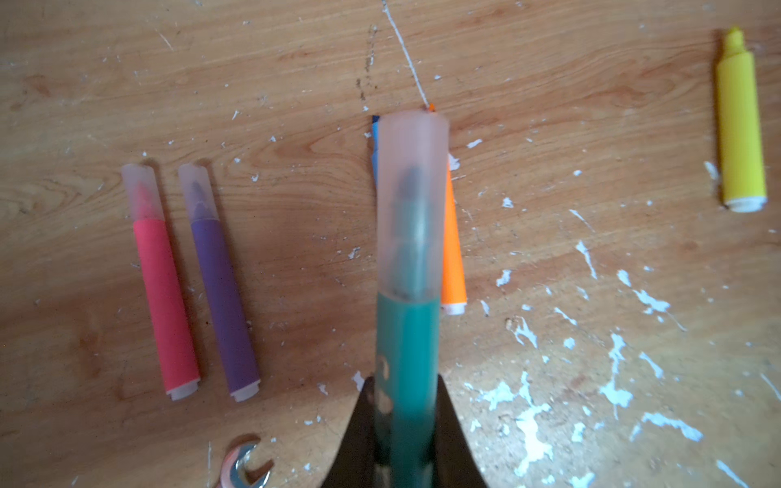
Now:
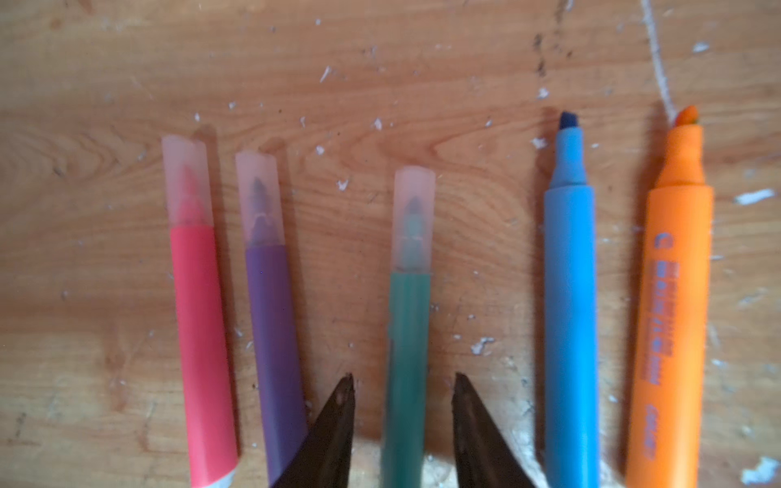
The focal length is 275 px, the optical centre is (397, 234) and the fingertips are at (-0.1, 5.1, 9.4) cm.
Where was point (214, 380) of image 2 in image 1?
[176, 318]
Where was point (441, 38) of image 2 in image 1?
[304, 86]
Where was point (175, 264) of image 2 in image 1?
[139, 246]
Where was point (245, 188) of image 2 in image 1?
[187, 187]
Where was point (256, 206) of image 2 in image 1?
[195, 197]
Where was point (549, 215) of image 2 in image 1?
[374, 168]
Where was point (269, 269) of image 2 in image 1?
[209, 234]
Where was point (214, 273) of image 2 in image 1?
[169, 249]
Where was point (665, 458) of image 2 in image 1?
[447, 277]
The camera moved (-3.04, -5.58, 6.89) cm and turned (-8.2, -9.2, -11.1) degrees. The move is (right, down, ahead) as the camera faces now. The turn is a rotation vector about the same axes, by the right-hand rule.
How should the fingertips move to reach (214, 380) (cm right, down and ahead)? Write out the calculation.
In image 1: (176, 318)
Lens distortion: small
With the camera's turn undone = (176, 318) rotated by (8.2, 9.2, 11.1) degrees = (238, 236)
Shift in y = 236 - 380 = -144 px
Pixels from centre = 236 - 234 = 2 px
Depth = (focal length * move down - pixels from centre * move ahead) / shift = (275 * (-5.58) - 2 * 6.89) / (-144) = (-1534.5 - 13.78) / (-144) = -1548.28 / (-144) = 10.8 cm
Right of the camera ~ -7.2 cm
Down from the camera ~ 5.3 cm
From the fingertips = (right, down, depth) - fingertips = (-7.2, 5.3, 10.8) - (-0.1, 5.1, 9.4) = (-7.1, 0.2, 1.4) cm
Between the fingers? no
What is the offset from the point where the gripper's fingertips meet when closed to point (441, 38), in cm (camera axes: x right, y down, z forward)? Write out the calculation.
In image 1: (304, 86)
Lens distortion: small
With the camera's turn undone = (304, 86) rotated by (8.2, 9.2, 11.1) degrees = (380, 25)
Shift in x = 380 - 441 = -61 px
Pixels from centre = 380 - 397 = -17 px
Depth = (focal length * move right - pixels from centre * move ahead) / shift = (275 * (-3.04) - (-17) * 6.89) / (-61) = (-836 - (-117.13)) / (-61) = -718.87 / (-61) = 11.8 cm
Right of the camera ~ 1.9 cm
Down from the camera ~ -7.9 cm
From the fingertips = (right, down, depth) - fingertips = (1.9, -7.9, 11.8) - (-0.1, 5.1, 9.4) = (2.0, -13.0, 2.4) cm
Between the fingers? no
